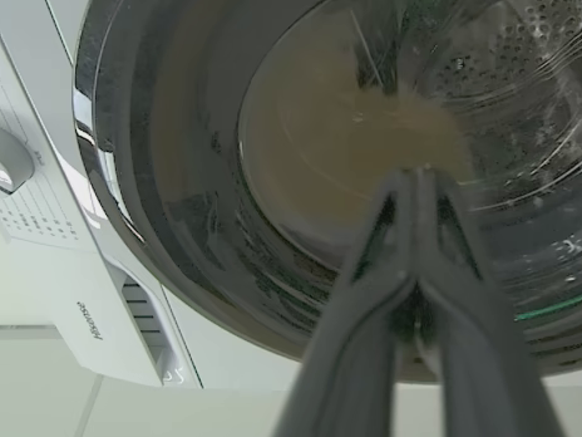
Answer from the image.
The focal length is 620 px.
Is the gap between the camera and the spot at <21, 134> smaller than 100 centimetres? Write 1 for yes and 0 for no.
1
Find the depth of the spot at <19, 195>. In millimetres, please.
537
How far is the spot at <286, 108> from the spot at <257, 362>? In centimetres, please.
28.4
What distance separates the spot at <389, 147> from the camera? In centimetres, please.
46.5
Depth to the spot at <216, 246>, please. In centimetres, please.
48.0
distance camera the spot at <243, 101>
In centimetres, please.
39.5
